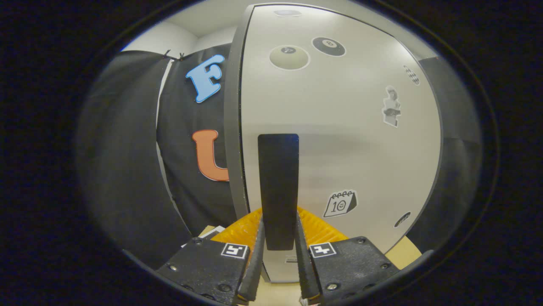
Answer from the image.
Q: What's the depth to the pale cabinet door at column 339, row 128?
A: approx. 13.1 cm
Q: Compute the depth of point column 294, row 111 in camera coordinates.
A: approx. 13.0 cm
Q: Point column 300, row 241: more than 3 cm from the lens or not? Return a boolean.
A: true
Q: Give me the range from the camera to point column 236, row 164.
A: approx. 14.2 cm
